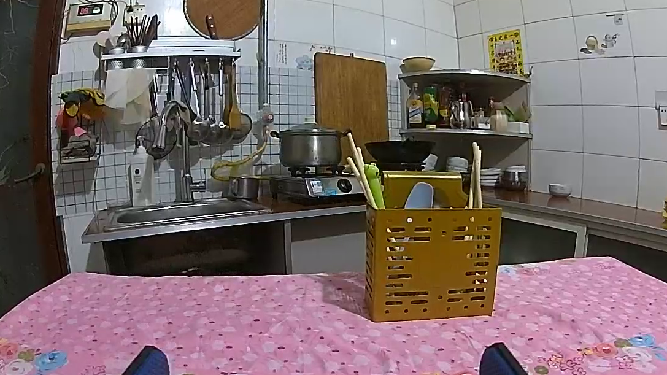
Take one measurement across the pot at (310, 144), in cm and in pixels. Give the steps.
Physical span ~ 17.0 cm
Opposite edges: (308, 122), (310, 166)
Span in the image = sqrt((310 - 308)**2 + (166 - 122)**2) = 44 px
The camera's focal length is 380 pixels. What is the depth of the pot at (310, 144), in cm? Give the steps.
Distance = focal length * physical span / span in the image = 380 * 17.0 / 44 = 146.8 cm
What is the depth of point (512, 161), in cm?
195.7
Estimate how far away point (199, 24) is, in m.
1.411
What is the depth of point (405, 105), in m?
2.019
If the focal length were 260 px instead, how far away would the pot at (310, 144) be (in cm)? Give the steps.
Distance = focal length * physical span / span in the image = 260 * 17.0 / 44 = 100.5 cm
